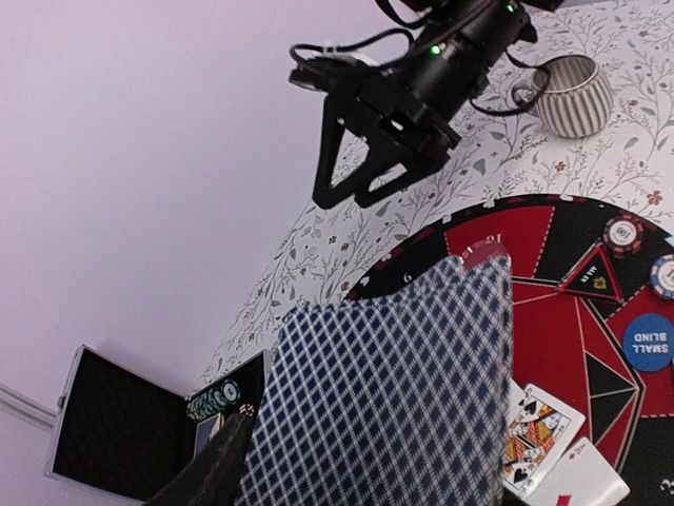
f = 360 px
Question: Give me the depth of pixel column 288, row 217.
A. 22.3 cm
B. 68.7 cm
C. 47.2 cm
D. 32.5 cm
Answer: B

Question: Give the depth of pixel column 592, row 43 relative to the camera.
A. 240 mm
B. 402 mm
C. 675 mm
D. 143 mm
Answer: B

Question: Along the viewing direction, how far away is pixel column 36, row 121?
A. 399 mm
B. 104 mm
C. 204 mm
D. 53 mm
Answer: A

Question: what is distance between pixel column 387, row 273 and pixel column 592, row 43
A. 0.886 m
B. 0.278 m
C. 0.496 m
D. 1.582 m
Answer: C

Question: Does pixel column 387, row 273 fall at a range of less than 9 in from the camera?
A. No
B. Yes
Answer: A

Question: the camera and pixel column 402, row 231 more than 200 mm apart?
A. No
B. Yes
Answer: B

